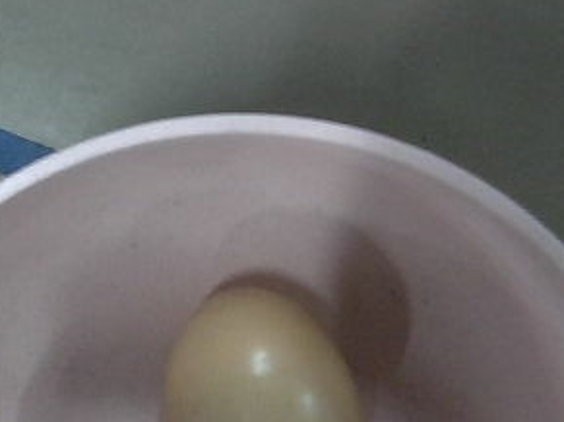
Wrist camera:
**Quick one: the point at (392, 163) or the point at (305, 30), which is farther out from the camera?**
The point at (305, 30).

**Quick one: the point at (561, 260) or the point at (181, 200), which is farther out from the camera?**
The point at (181, 200).

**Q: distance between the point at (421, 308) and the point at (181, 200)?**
About 5.7 cm.

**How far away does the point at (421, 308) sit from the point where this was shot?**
About 19.6 cm.

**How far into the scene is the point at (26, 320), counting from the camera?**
About 19.2 cm.

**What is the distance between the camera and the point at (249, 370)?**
About 18.3 cm.

